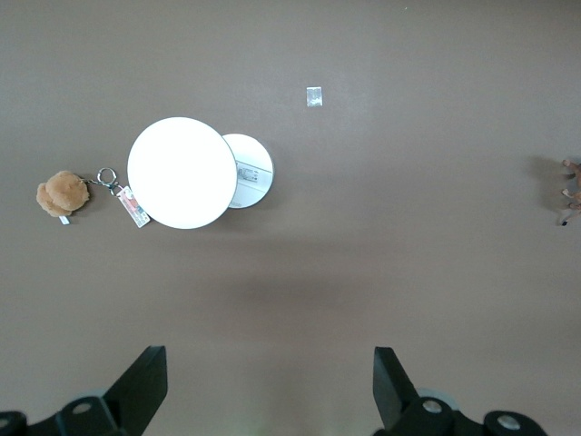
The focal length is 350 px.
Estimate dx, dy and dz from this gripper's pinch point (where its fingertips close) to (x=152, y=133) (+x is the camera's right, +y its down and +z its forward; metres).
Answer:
(-0.132, -0.153, 0.192)

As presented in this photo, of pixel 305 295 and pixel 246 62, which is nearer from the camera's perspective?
pixel 246 62

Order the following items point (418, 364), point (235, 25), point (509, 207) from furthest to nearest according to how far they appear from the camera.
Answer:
point (418, 364) > point (509, 207) > point (235, 25)

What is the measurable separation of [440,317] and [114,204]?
604 mm

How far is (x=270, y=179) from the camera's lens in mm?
565

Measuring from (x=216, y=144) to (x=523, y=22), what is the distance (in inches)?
20.67

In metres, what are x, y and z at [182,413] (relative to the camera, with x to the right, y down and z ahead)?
(-0.213, 0.367, 0.668)

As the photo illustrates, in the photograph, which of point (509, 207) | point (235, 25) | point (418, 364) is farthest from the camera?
point (418, 364)

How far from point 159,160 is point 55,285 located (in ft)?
1.394

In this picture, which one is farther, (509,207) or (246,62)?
(509,207)

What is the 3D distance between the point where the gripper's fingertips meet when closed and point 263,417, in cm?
59.4

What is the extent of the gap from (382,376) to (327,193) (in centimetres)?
47.1

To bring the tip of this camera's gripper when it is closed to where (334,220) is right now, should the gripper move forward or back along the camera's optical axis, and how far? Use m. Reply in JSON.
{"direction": "forward", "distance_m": 0.435}

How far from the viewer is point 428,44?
0.548 m

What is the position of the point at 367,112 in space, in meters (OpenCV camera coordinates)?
(0.119, -0.177, 0.567)

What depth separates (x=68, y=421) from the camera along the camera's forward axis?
98 millimetres

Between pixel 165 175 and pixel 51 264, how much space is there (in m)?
0.405

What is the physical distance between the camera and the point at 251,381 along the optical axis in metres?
0.654

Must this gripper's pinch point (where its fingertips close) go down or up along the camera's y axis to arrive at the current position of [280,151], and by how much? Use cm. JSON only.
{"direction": "up", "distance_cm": 17.8}

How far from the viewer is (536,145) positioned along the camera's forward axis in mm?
575

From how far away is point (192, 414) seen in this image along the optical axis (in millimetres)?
668

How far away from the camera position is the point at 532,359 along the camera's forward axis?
25.32 inches

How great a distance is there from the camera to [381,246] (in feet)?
1.990

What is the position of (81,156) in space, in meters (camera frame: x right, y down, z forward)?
(-0.353, -0.109, 0.581)

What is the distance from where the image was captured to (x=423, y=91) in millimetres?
560

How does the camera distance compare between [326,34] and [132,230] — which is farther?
[132,230]

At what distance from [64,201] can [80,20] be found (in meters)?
0.283
